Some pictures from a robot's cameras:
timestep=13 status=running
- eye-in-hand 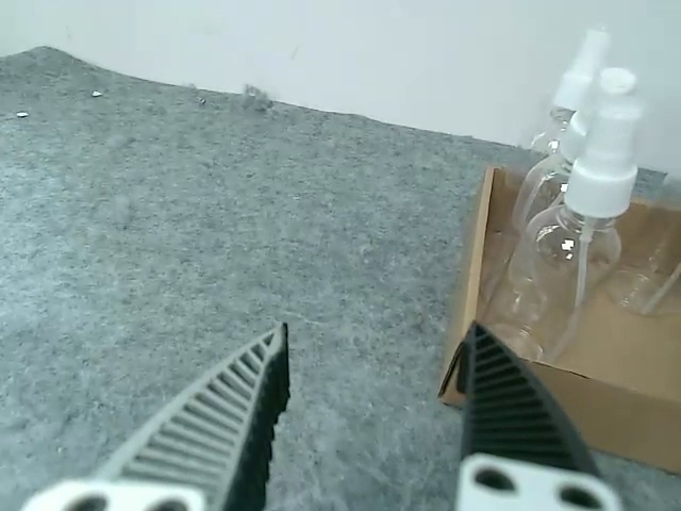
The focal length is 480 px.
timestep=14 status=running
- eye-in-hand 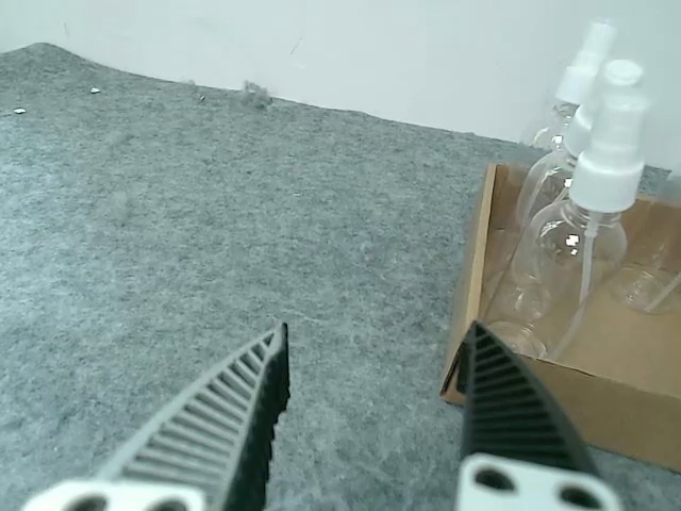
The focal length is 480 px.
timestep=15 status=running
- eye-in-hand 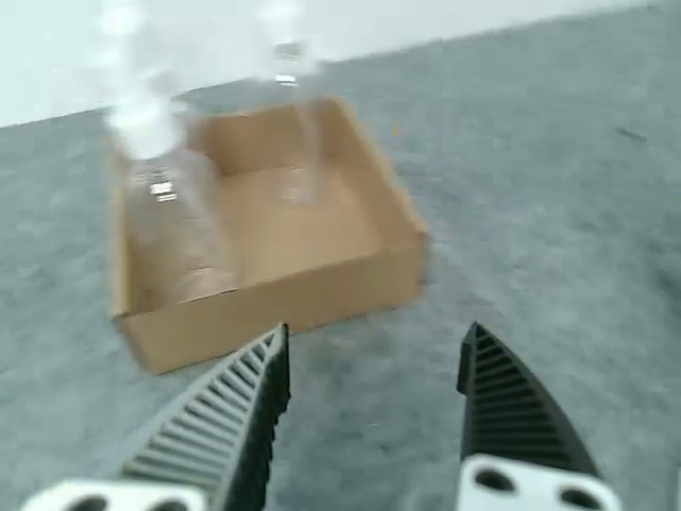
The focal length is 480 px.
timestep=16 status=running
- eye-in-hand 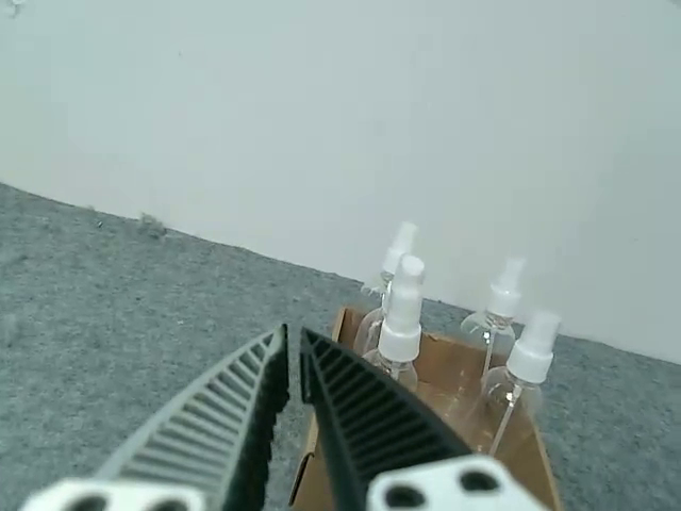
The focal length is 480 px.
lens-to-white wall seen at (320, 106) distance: 21.3 inches
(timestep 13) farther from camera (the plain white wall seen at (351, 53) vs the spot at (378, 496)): The plain white wall seen at (351, 53)
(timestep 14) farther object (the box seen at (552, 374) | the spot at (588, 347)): The spot at (588, 347)
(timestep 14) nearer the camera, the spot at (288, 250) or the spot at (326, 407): The spot at (326, 407)
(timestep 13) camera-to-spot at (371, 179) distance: 17.5 inches
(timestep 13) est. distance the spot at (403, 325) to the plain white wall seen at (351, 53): 13.5 inches
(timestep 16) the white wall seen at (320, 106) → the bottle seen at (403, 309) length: 13.0 inches
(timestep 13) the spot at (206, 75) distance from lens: 23.1 inches
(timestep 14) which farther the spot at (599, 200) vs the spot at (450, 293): The spot at (450, 293)
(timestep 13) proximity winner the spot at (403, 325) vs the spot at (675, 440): The spot at (675, 440)
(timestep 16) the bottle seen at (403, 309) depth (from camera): 11.3 inches
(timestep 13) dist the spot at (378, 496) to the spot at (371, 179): 11.2 inches
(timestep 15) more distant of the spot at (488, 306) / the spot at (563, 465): The spot at (488, 306)
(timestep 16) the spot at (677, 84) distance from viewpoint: 18.4 inches
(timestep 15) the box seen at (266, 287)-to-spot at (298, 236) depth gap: 3.2 inches
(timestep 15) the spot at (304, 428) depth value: 8.7 inches
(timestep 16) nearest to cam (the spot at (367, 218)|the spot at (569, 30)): The spot at (569, 30)
